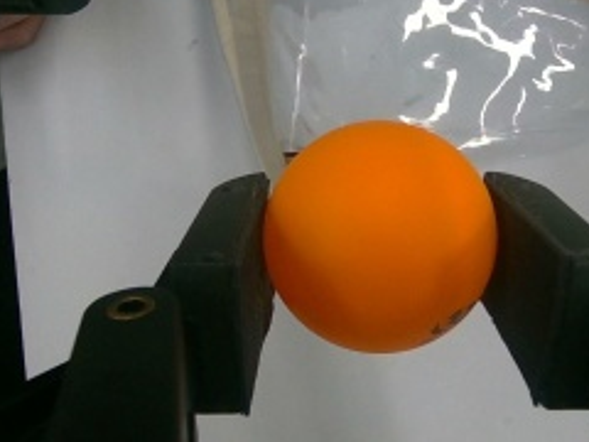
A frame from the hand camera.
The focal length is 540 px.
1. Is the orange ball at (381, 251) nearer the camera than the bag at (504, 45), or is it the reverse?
the orange ball
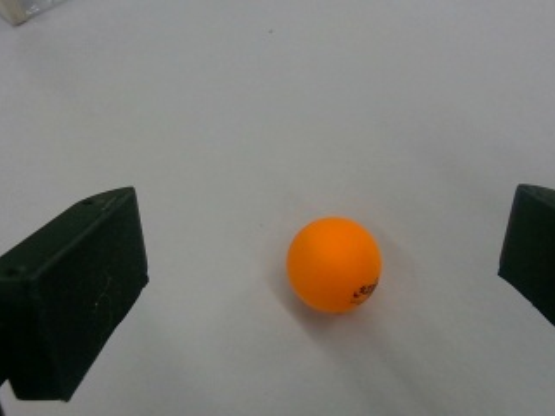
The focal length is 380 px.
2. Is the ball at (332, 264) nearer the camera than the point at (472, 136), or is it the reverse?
the ball at (332, 264)
